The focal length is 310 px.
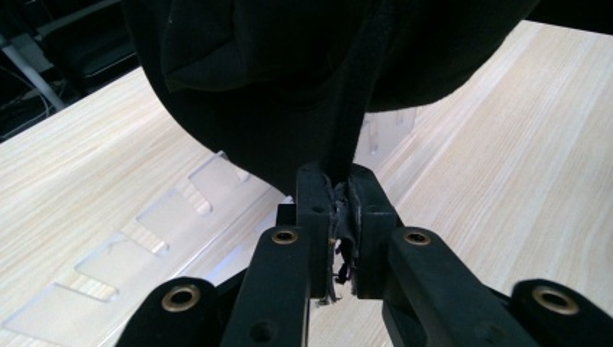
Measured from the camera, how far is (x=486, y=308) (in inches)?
2.08

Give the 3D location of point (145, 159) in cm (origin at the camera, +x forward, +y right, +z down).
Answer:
(32.0, -16.5, -1.4)

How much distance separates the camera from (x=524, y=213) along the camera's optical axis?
23.2 centimetres

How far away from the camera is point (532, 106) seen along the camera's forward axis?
30.2 cm

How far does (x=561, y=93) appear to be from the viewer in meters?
0.308

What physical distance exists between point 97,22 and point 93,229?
110.2cm

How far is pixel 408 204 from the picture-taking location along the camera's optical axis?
0.249 metres

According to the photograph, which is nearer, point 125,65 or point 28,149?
point 28,149

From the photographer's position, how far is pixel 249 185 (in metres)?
0.251

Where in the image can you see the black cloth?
[273, 87]

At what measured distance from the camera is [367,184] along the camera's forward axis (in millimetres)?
97

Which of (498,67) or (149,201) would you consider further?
(498,67)

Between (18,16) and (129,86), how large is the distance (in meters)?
1.043

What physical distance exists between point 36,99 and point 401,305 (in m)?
2.018

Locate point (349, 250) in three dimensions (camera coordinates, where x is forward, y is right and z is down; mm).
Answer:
(90, 12, 22)

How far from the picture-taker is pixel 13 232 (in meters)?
0.282

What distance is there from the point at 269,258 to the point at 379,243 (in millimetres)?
31

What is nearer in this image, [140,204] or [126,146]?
[140,204]
